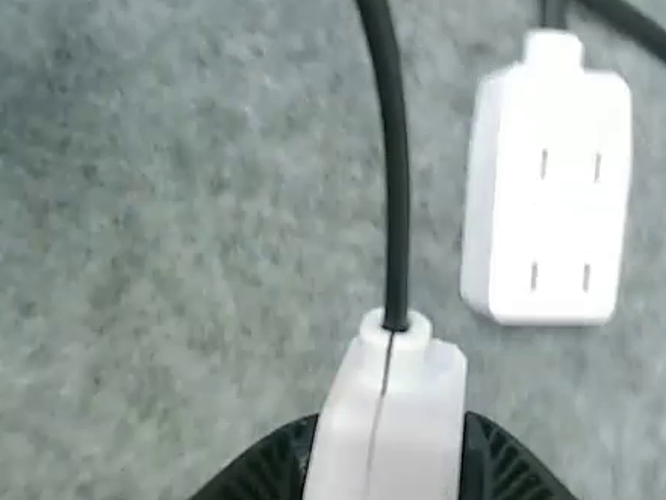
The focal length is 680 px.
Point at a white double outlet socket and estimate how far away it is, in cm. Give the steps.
Location: (550, 199)
Edge pixels: (537, 324), (560, 29)
Span in pixels = sqrt((560 - 537)**2 + (324 - 29)**2) = 296 px
Actual span ~ 5.9 cm
Depth = focal length * actual span / span in pixels = 680 * 5.9 / 296 = 13.6 cm
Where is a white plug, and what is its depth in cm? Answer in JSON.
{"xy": [382, 476], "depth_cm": 11.4}
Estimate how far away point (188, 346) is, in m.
0.137
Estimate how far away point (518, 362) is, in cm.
16.3
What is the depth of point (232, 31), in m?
0.131
